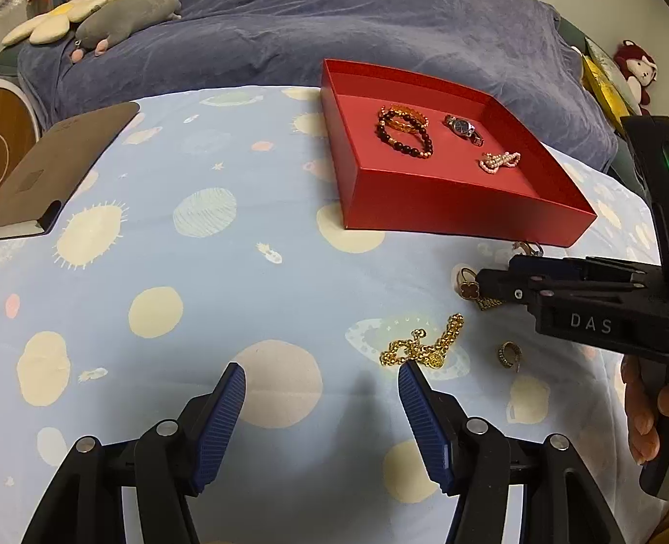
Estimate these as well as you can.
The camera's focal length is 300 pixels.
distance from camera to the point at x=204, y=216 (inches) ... 7.6
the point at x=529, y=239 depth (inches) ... 8.8
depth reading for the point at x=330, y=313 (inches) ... 6.4
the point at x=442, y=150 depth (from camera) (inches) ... 11.4
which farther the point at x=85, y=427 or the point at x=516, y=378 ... point at x=516, y=378
